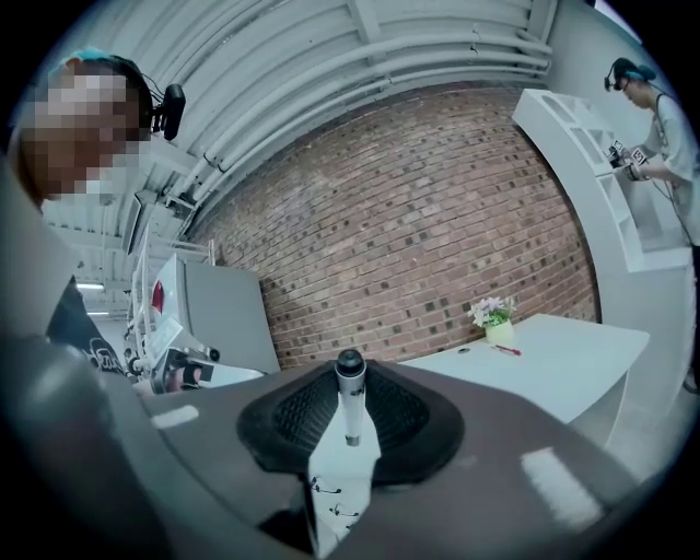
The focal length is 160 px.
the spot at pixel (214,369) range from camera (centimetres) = 12.9
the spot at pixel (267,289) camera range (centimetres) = 110.3
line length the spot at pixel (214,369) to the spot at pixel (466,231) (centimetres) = 101.1
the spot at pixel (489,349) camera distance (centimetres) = 52.7
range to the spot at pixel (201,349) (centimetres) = 17.0
